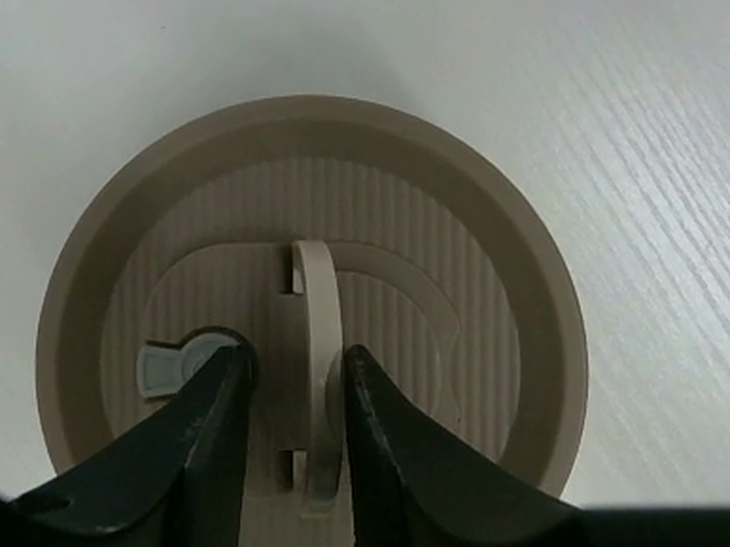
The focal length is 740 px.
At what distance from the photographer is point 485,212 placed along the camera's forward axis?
15.5 centimetres

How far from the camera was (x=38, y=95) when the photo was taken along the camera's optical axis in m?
0.206

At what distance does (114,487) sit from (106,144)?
0.152 m

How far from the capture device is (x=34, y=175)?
0.208 metres

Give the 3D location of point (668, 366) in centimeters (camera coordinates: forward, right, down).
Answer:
(22.1, 8.6, 2.7)

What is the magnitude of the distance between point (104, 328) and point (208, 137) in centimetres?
4.6

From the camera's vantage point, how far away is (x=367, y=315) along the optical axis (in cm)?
15.2

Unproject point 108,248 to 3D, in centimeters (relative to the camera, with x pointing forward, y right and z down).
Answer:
(15.0, -5.4, -0.5)

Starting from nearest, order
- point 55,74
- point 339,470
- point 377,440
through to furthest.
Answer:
point 377,440 → point 339,470 → point 55,74

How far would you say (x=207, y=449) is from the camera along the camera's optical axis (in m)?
0.092

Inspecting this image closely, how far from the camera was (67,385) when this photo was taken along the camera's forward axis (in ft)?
0.486

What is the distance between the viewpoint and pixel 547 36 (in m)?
0.211

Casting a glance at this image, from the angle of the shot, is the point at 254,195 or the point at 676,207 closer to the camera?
the point at 254,195

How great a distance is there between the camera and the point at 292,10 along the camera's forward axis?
0.207 m

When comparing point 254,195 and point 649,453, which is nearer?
point 254,195

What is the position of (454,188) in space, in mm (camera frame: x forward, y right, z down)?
(154, 18, -17)

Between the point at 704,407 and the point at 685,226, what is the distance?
0.053 metres

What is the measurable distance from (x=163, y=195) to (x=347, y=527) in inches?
3.12

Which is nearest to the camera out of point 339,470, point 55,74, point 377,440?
point 377,440

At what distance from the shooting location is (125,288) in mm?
153

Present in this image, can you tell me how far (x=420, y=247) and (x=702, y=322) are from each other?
10.9 cm

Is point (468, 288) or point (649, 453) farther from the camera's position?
point (649, 453)

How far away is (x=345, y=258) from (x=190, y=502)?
0.268 ft
